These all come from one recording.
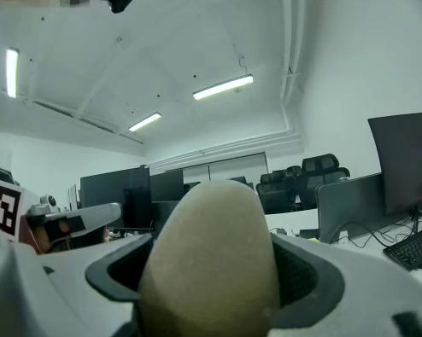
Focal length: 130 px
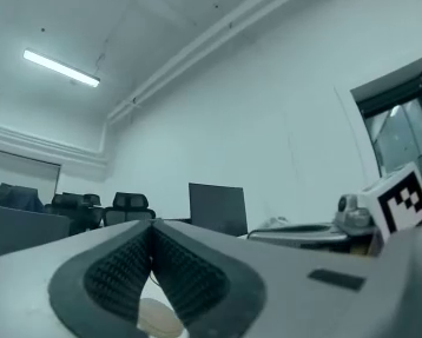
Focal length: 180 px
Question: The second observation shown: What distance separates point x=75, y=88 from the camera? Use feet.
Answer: Approx. 8.4 ft

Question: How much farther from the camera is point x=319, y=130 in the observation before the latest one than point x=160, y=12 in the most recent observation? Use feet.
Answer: 0.9 ft

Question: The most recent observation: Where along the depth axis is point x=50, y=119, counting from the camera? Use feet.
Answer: Approx. 7.8 ft

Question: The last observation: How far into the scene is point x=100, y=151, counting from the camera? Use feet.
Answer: Approx. 9.1 ft

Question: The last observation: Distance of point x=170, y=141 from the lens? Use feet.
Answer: Approx. 7.8 ft

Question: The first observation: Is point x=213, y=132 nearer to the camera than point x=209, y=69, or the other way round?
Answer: Point x=209, y=69

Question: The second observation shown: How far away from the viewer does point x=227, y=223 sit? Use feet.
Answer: Approx. 4.1 ft

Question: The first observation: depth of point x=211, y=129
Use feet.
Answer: Approx. 12.5 ft

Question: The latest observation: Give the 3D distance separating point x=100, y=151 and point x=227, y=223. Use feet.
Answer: Approx. 8.7 ft

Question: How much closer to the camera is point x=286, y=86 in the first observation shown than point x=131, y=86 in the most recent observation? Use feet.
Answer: 2.1 ft

